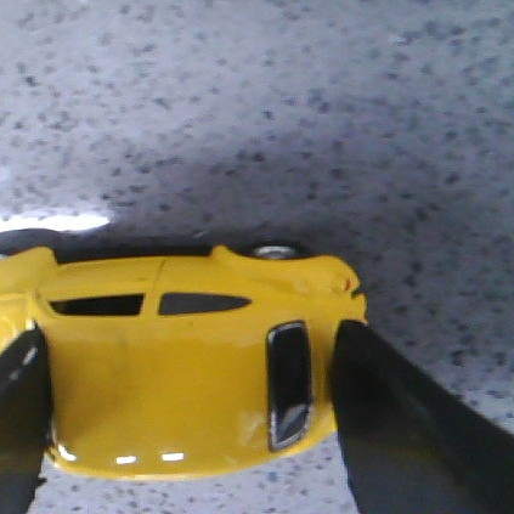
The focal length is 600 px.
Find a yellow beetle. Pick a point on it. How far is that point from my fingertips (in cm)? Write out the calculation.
Where the fingertips would meet: pixel (204, 372), depth ≈ 11.7 cm
Yellow beetle: pixel (188, 361), depth ≈ 11.4 cm
Forward = object depth - fingertip depth = 11.4 - 11.7 = -0.3 cm
Right of the fingertips ≈ -0.3 cm
Down from the fingertips ≈ -0.3 cm
Straight-line distance = √(forward² + right² + down²) = √((-0.3)² + (-0.3)² + (-0.3)²) = 0.5 cm
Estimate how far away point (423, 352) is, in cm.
15.0
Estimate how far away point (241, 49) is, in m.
0.139
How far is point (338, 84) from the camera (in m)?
0.139
